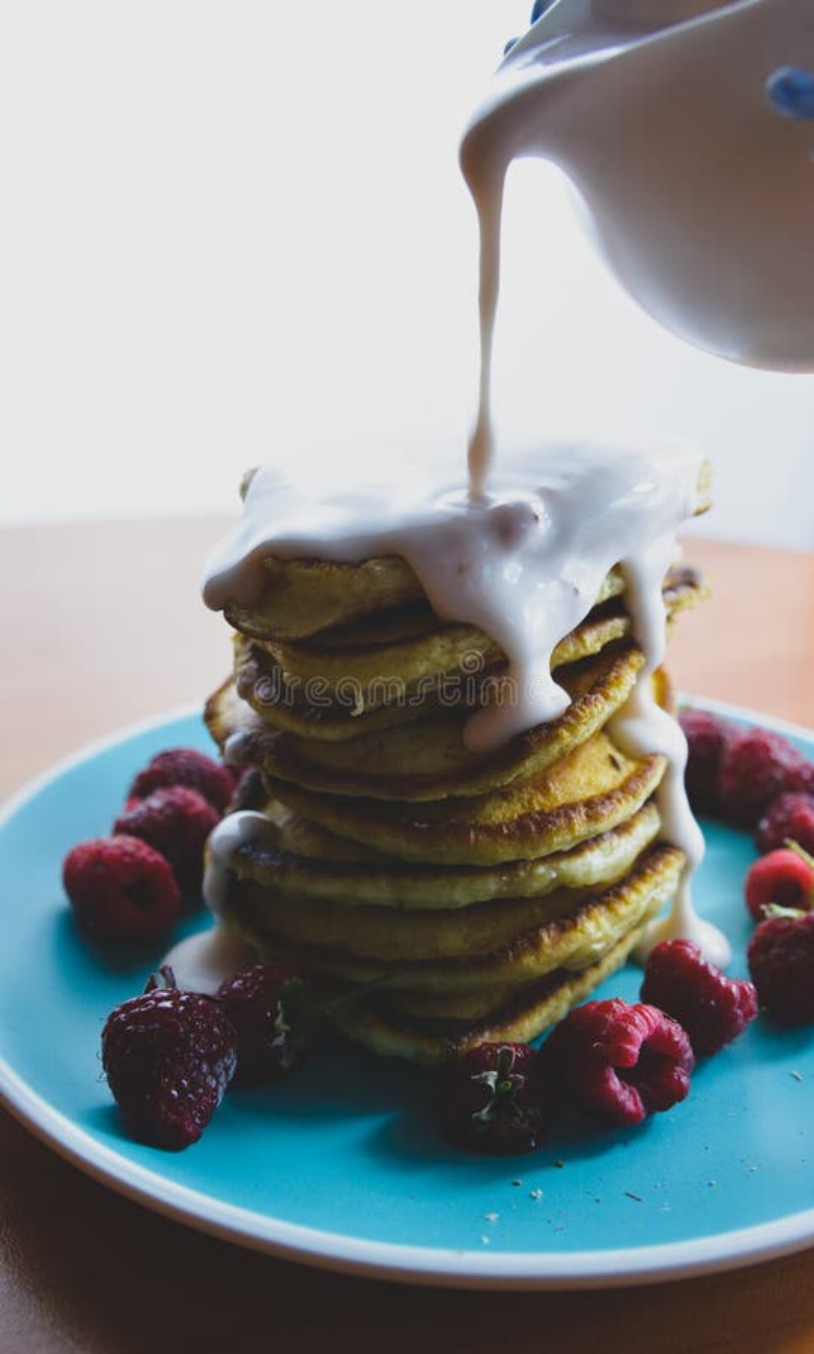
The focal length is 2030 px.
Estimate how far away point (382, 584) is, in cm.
34.5
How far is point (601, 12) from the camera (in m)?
0.317
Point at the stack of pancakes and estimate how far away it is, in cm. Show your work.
Pixel: (437, 814)
Opposite edges: (265, 561), (577, 999)
Apparent size = √((577 − 265)² + (999 − 561)²) = 538 px
Actual size ≈ 9.5 cm
Distance from the camera = focal length × actual size ÷ apparent size = 2030 × 9.5 ÷ 538 = 35.8 cm
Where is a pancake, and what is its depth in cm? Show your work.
Pixel: (351, 588)
Opposite edges: (224, 611), (707, 503)
Apparent size = √((707 − 224)² + (611 − 503)²) = 495 px
Actual size ≈ 8.5 cm
Distance from the camera = focal length × actual size ÷ apparent size = 2030 × 8.5 ÷ 495 = 34.9 cm
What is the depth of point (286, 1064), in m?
0.350
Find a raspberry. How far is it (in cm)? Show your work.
Pixel: (169, 1064)
Opposite edges: (164, 1147), (172, 989)
Apparent size = √((172 − 164)² + (1147 − 989)²) = 158 px
Actual size ≈ 2.6 cm
Distance from the camera = focal length × actual size ÷ apparent size = 2030 × 2.6 ÷ 158 = 33.4 cm
